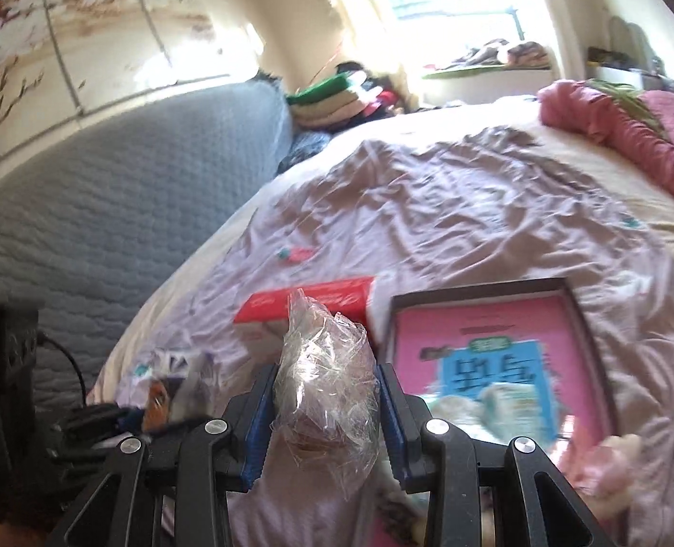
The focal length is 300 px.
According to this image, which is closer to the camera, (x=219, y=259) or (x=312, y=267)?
(x=312, y=267)

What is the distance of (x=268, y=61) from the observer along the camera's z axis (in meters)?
2.034

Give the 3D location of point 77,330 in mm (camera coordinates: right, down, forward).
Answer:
(-601, 118, 478)

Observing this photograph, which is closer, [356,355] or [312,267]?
[356,355]

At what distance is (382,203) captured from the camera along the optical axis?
2.040 feet

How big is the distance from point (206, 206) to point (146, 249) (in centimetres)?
30.7

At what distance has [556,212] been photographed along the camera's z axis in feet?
1.365

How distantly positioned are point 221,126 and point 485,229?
1.164 meters

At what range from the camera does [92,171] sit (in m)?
0.584

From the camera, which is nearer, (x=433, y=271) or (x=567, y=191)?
(x=433, y=271)

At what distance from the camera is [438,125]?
3.700 ft

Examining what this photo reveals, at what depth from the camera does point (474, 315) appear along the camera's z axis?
318mm

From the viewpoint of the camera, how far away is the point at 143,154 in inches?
29.69

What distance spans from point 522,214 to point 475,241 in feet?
0.351

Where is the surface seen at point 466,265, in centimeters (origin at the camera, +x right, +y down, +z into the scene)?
(18.0, -1.3, 38.2)

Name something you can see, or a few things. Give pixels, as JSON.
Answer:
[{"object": "booklet", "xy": [493, 377]}]

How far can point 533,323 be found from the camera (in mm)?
278

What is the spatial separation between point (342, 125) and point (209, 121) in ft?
3.115
